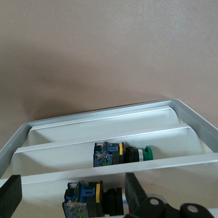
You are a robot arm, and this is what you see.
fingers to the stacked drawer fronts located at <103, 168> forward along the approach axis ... 2.4 centimetres.
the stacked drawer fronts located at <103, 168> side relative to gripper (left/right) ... Right.
